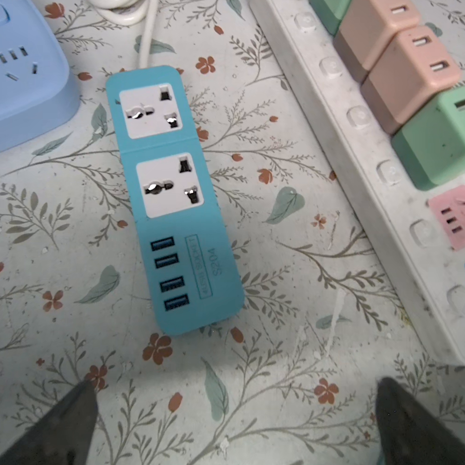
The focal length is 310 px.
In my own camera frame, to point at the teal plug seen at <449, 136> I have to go up.
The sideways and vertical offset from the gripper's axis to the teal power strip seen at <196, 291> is 20 millimetres to the left and 21 millimetres down.
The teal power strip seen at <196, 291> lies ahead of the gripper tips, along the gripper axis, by 74 millimetres.
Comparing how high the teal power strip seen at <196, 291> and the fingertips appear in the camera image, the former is higher.
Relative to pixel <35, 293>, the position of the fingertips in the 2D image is lower.
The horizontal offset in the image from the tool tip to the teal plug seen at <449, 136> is 121 millimetres to the right.
